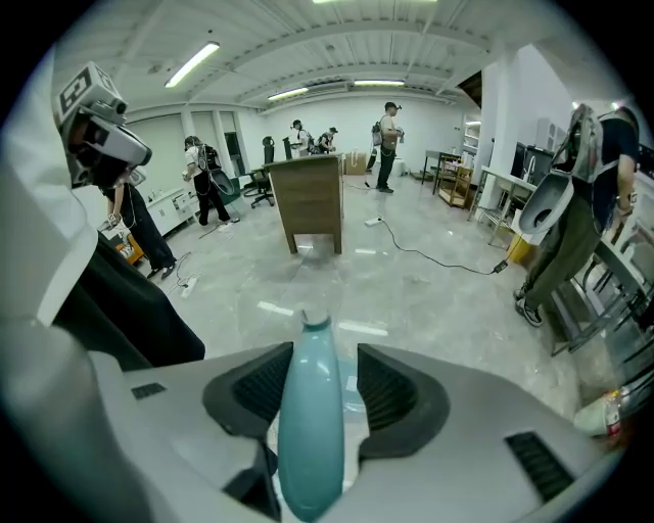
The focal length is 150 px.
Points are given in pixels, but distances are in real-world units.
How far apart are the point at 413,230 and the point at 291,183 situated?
1342 millimetres

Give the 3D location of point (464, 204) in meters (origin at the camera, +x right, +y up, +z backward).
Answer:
(2.370, 1.069, -2.026)

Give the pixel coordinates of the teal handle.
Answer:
[309,428]

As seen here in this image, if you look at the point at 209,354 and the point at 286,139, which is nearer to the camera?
the point at 209,354

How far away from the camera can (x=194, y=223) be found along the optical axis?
258.1 cm

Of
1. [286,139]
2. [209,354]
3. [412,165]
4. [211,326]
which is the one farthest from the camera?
[412,165]

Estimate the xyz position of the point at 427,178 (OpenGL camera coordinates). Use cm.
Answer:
(283.2, 248.3, -352.1)

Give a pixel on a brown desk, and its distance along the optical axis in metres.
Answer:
(311, 199), 1.022 metres

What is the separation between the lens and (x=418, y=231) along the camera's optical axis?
5.025 feet

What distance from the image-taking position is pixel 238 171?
3.879 m

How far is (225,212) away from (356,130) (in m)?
4.352

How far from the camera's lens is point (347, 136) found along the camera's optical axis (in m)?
3.860

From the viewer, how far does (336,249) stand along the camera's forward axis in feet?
4.232

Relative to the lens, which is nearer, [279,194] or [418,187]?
[279,194]

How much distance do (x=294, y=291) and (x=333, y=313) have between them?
316mm

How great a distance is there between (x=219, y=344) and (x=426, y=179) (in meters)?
5.319

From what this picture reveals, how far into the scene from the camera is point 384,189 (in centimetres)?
272.1

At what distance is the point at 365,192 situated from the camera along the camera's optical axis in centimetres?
271.1

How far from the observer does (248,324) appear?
87.0 centimetres
